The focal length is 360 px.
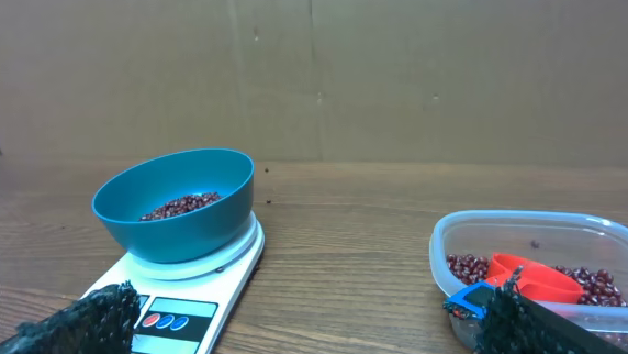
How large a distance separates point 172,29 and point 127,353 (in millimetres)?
641

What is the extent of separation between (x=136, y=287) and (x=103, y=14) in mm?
537

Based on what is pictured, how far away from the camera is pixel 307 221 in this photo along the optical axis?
18.70 inches

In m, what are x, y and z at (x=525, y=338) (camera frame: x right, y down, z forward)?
(0.047, 0.036, 0.078)

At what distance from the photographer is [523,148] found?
0.57 meters

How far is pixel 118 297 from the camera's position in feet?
0.28

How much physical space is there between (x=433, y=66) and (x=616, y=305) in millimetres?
388

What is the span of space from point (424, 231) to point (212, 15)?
0.48 meters

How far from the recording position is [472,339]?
272 mm

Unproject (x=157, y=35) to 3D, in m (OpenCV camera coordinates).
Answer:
(-0.280, -0.253, 0.631)

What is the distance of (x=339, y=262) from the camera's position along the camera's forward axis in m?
0.40

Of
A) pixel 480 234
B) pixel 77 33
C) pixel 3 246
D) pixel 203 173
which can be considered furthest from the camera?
pixel 77 33

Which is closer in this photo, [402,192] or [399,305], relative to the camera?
[399,305]

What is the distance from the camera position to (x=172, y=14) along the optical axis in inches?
23.96

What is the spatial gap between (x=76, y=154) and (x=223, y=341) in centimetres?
69.7

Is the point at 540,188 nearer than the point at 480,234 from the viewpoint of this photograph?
No

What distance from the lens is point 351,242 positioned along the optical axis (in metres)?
0.43

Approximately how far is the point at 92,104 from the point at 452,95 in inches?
27.52

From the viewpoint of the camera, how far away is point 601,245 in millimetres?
298

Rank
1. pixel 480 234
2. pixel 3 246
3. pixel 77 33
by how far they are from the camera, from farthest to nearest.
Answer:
pixel 77 33 > pixel 3 246 > pixel 480 234

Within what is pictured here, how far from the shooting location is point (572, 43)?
49.2 centimetres

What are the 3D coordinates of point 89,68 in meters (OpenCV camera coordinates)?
(-0.442, -0.213, 0.695)
